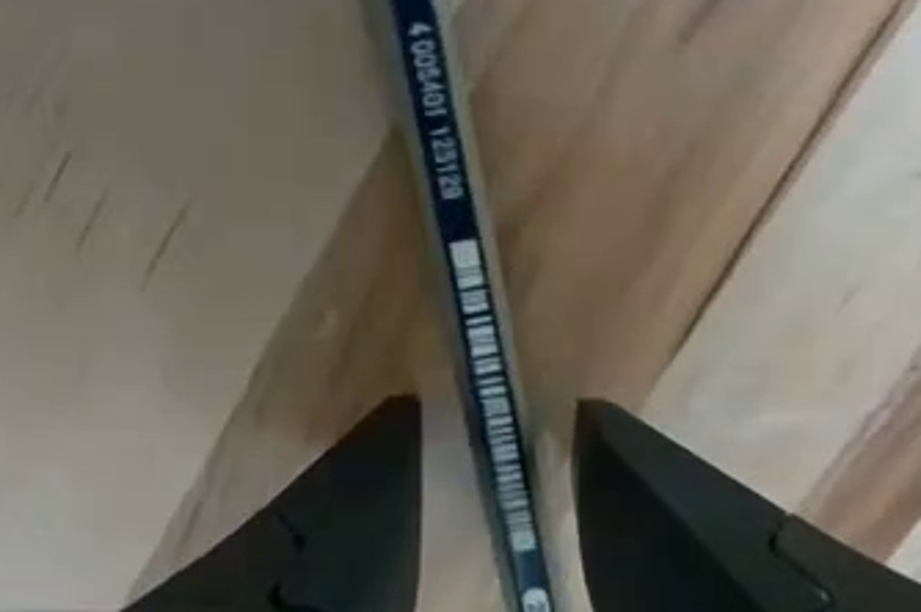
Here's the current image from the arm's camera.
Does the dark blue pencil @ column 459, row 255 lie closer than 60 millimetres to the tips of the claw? Yes.
